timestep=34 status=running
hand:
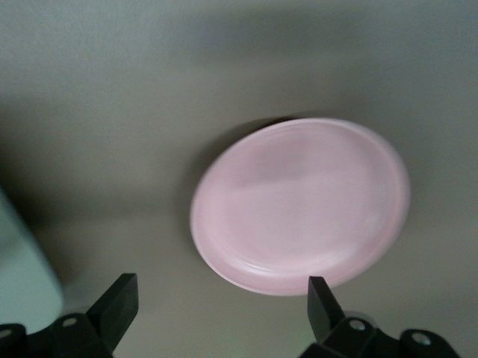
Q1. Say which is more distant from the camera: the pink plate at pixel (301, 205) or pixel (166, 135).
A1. the pink plate at pixel (301, 205)

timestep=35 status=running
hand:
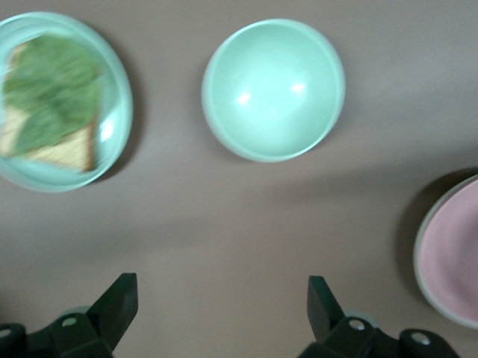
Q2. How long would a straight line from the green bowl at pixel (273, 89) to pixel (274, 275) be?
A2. 235 mm

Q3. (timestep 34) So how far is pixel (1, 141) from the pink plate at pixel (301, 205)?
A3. 269 mm

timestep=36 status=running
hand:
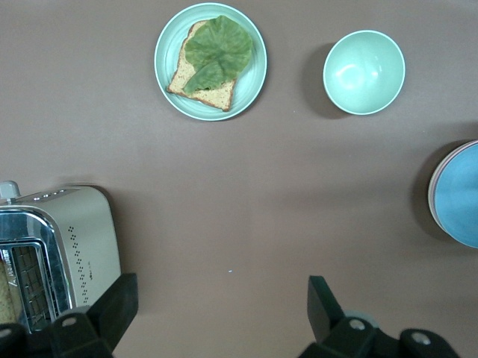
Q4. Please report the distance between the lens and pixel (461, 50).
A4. 519 mm

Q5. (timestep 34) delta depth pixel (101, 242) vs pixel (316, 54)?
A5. 69 mm

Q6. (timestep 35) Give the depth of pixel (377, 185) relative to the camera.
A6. 350 mm

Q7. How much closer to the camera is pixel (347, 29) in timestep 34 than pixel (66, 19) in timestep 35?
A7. 104 mm

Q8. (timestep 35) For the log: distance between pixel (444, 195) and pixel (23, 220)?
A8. 533 mm

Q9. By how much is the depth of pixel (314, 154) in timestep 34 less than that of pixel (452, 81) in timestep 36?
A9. 264 mm

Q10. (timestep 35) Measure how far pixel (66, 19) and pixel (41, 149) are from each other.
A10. 151 mm

